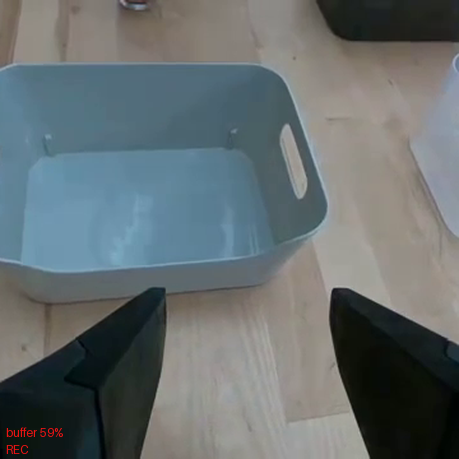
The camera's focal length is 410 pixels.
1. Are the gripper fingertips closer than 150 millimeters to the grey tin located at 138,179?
no
